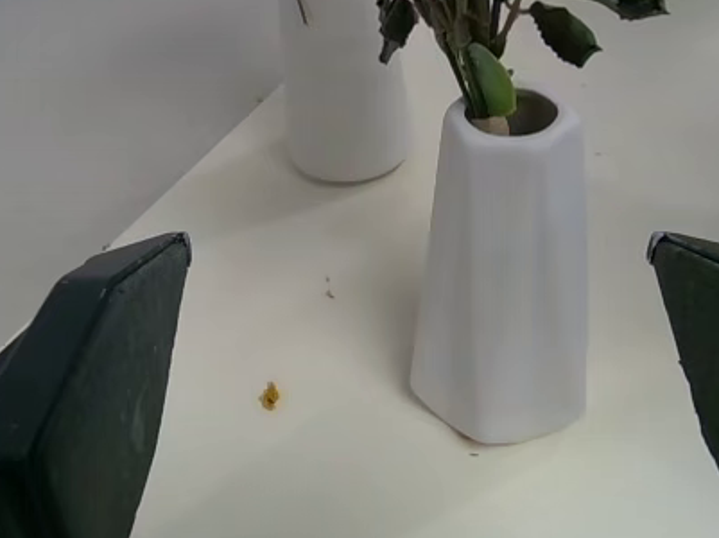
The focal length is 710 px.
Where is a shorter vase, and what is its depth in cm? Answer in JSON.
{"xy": [502, 318], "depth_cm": 25.2}
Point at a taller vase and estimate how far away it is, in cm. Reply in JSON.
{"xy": [346, 103], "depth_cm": 40.4}
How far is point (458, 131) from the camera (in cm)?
23.0
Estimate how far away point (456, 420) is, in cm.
29.3
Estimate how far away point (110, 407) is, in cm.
7.3
